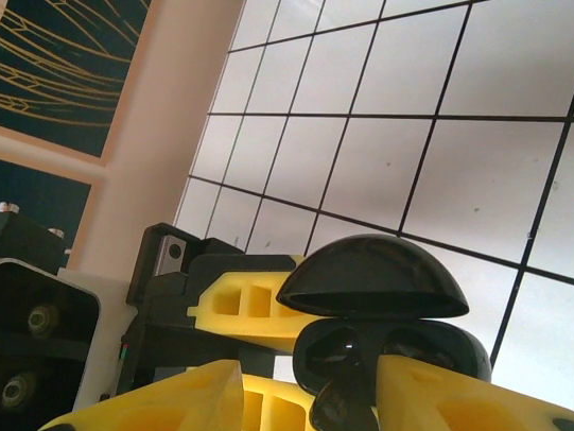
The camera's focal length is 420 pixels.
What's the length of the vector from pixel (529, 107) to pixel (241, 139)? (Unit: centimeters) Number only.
36.1
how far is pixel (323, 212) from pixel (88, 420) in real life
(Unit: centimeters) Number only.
35.7
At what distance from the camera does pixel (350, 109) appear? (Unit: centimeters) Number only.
42.0
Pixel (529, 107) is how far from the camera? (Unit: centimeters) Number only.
28.5
